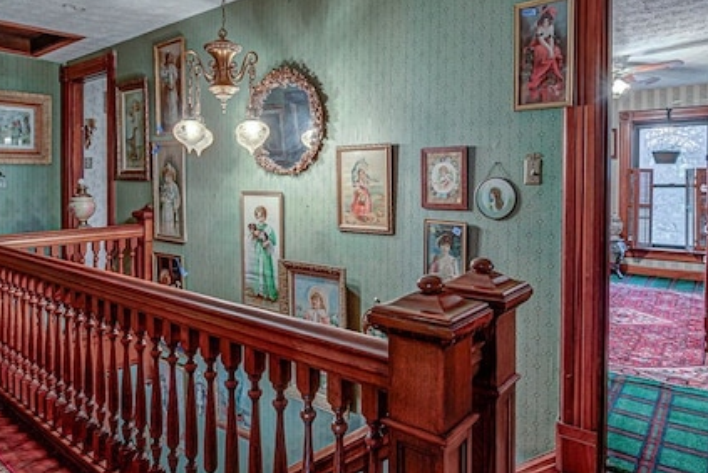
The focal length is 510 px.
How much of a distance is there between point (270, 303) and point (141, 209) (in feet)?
5.57

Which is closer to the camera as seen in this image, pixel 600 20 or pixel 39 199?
pixel 600 20

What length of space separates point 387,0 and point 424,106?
686 millimetres

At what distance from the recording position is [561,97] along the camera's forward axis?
2.24 metres

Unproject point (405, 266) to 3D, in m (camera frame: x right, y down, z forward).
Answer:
(0.30, 0.16, 3.01)

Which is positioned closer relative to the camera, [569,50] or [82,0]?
[569,50]

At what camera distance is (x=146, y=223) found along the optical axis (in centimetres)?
431

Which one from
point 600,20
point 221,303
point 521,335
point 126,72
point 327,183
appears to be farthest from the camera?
point 126,72

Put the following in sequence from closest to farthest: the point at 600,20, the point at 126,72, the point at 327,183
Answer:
the point at 600,20 < the point at 327,183 < the point at 126,72

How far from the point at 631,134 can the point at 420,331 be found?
7.33 m

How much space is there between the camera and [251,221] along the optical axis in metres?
3.83

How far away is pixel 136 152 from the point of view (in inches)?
187

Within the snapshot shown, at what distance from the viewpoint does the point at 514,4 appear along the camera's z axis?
237cm

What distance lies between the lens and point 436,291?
1107mm

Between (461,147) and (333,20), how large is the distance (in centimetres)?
126

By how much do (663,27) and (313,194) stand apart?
3.29 m

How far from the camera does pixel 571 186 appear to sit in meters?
2.22

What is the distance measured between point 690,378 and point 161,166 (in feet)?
14.0

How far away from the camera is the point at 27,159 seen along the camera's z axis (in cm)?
524

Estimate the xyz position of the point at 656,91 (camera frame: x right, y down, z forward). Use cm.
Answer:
(411, -200, 687)

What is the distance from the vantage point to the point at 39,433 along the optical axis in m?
2.47

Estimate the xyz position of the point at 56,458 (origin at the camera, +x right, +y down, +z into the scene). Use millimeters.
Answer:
(-1324, 978, 2321)

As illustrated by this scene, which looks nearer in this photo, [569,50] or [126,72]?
[569,50]
